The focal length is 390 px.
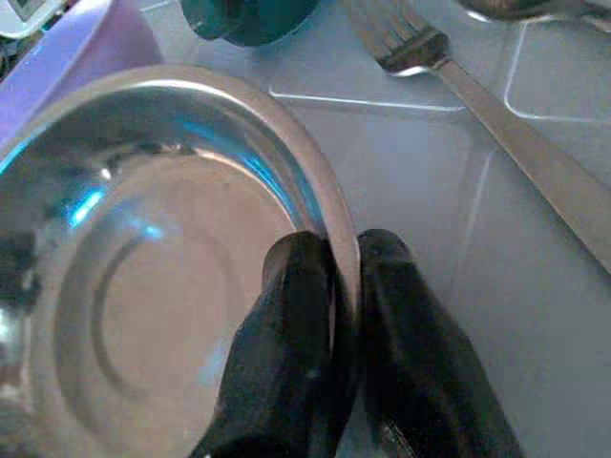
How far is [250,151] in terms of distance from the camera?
0.378 feet

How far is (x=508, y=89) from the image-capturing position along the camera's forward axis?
0.116 metres

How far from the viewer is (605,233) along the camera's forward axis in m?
0.087

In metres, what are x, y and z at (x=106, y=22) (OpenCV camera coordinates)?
(-0.086, -0.087, 0.167)

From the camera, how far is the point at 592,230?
89mm

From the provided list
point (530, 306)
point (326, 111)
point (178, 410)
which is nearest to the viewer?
point (530, 306)

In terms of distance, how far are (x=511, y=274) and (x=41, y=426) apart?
0.153 m

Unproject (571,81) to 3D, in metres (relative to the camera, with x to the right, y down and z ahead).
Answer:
(0.074, -0.040, 0.107)

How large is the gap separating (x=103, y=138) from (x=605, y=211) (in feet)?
0.490

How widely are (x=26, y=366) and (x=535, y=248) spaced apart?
168mm

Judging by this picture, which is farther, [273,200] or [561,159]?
[273,200]

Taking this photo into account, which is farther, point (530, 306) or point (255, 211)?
point (255, 211)

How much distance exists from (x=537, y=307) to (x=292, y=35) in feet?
0.532

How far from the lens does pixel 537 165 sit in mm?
101

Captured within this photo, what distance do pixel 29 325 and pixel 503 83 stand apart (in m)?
0.182

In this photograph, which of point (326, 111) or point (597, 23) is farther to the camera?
point (326, 111)

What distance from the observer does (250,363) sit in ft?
0.196

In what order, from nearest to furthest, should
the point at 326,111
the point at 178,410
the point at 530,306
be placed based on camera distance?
the point at 530,306, the point at 178,410, the point at 326,111

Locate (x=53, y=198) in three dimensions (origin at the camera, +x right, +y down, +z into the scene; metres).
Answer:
(-0.094, -0.010, 0.145)

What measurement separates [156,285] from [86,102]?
0.213 feet

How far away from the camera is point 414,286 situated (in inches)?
2.64

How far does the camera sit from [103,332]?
13.7 centimetres

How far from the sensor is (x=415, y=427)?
0.057 m
